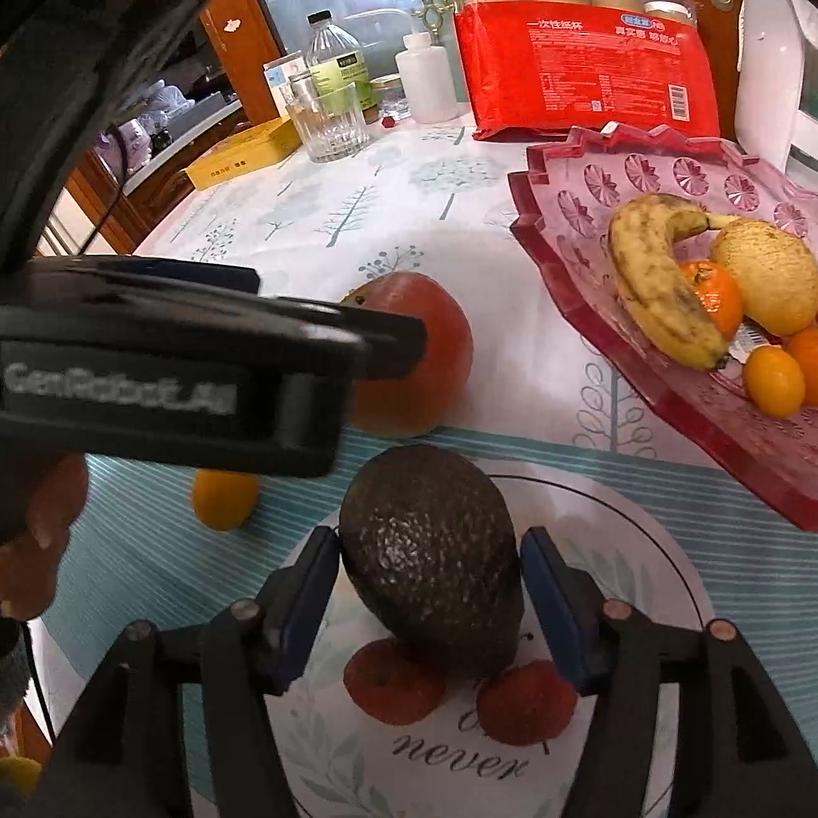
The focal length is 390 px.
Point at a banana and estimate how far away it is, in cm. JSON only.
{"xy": [664, 305], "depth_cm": 12.6}
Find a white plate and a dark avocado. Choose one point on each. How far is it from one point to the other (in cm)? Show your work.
White plate: pixel (352, 754), depth ≈ 11.4 cm
Dark avocado: pixel (426, 523), depth ≈ 10.8 cm
Offset in the image plane ≈ 11.0 cm
Depth offset = 11.4 - 10.8 = 0.6 cm
Straight-line distance = √(offset in the image plane² + depth offset²) = √(11.0² + 0.6²) = 11.0 cm
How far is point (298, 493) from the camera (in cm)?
17.2
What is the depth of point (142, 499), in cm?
19.0
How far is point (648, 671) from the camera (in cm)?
5.5
